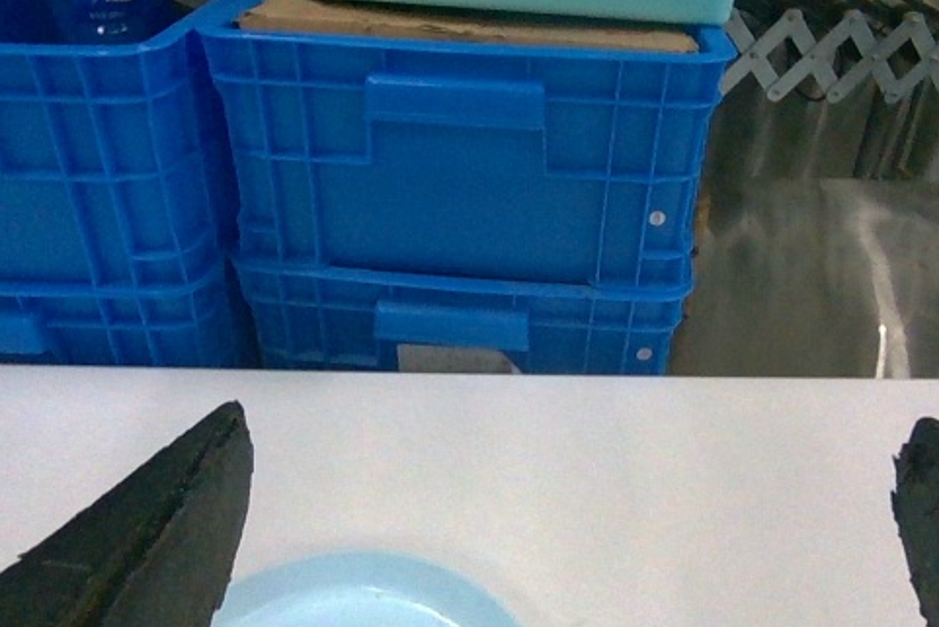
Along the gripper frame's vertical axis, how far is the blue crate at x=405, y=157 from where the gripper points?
The gripper should go 0.120 m down.
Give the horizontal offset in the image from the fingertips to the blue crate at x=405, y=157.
Just about 0.075 m to the left.
